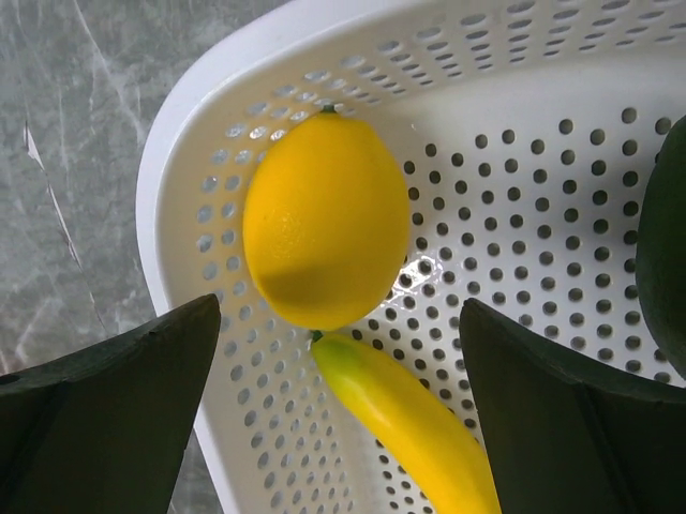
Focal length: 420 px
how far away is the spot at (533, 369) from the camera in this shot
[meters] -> 0.087 m
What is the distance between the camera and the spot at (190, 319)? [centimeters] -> 12.5 cm
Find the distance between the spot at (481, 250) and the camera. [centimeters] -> 19.0 cm
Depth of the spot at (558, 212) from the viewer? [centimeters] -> 17.4 cm
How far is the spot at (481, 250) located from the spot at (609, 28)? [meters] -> 0.095 m
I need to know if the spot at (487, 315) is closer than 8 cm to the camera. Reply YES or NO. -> NO
